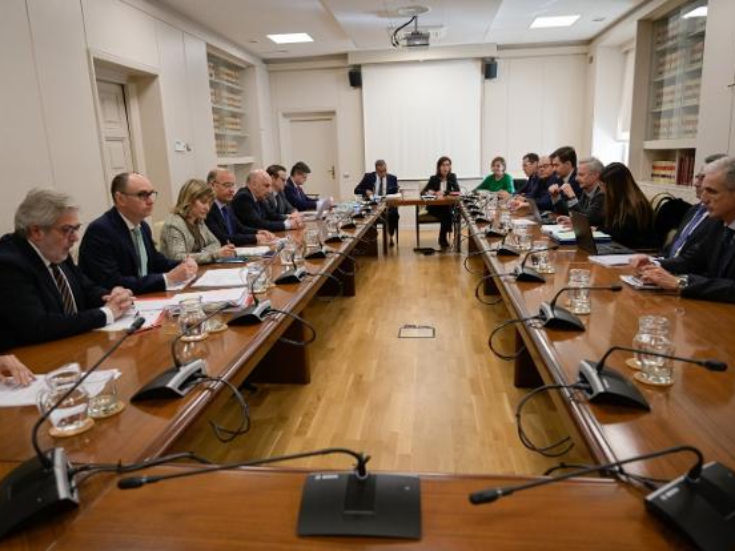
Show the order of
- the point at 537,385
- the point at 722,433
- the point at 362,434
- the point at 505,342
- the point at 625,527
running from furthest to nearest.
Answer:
the point at 505,342 > the point at 537,385 > the point at 362,434 > the point at 722,433 > the point at 625,527

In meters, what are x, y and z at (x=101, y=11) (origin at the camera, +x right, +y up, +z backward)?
(-2.19, 2.18, -4.53)

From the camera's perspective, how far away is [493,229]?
12.9ft

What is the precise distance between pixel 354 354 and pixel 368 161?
5896mm

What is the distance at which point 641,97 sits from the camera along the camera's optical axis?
621 centimetres

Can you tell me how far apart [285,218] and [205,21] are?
2939 millimetres

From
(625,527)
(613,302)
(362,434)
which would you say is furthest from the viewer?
(362,434)

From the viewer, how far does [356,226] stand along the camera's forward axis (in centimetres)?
453

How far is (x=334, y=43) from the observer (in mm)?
7686

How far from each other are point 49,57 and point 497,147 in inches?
252

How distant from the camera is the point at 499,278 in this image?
2550 millimetres

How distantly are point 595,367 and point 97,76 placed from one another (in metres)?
5.09

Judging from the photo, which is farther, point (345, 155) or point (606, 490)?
point (345, 155)

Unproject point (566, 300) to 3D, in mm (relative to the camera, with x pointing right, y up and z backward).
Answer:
(735, -91, -2035)

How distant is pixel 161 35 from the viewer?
5526mm

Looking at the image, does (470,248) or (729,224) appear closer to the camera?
(729,224)

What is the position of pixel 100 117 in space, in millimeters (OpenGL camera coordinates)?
(-2196, 1298, -4522)

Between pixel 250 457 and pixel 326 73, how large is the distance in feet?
25.0

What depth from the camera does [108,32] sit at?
4620 mm

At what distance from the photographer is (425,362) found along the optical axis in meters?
3.26

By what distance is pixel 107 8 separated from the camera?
4.60 meters

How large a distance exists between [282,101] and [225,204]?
5390 mm

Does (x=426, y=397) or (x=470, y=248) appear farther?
(x=470, y=248)
